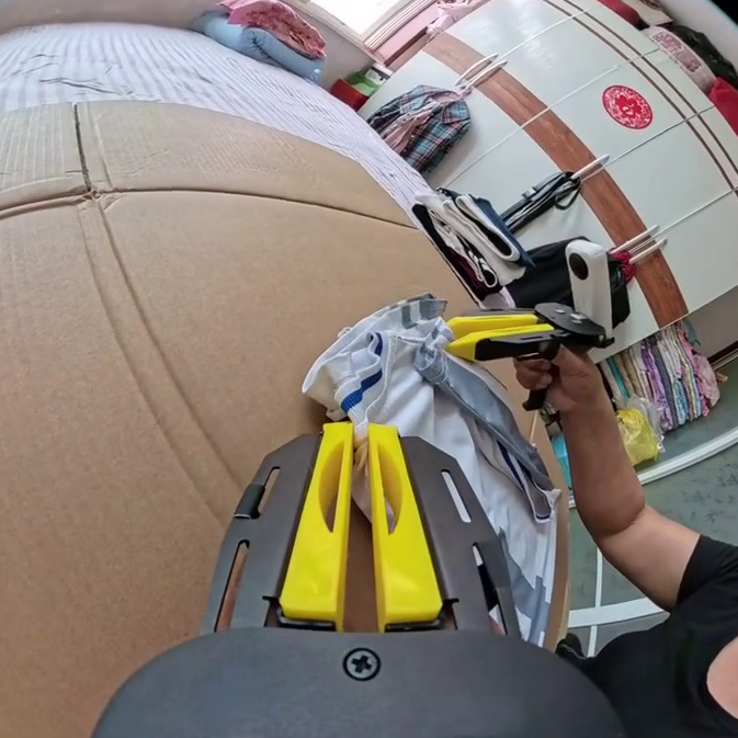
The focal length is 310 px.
The range offset of the surface at (495, 168) beyond the cardboard sheet at pixel (94, 386) is six feet.
As the crow flies, the surface at (495, 168) to the cardboard sheet at pixel (94, 386) is nine feet.
Measured from the camera, the surface at (559, 222) is six feet away.
From the viewpoint of this photo, the surface at (533, 192) is six feet away.
The depth of the surface at (530, 238) is seven feet.
The picture puts the surface at (303, 363) at a depth of one foot.
Measured in 3D, the distance from the surface at (533, 192) to the surface at (530, 238) is one foot.
